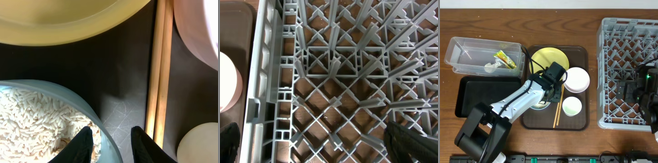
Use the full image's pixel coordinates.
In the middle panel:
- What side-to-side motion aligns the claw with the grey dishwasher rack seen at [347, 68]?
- 70 mm right
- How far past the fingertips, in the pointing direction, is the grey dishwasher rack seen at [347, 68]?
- approx. 191 mm
